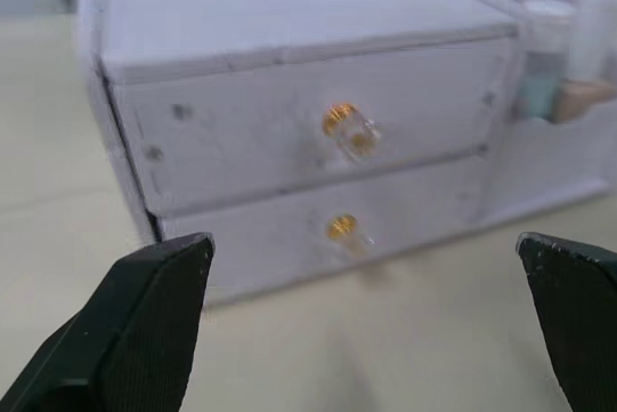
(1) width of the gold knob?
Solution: 1.5cm
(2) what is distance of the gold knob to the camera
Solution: 17.2cm
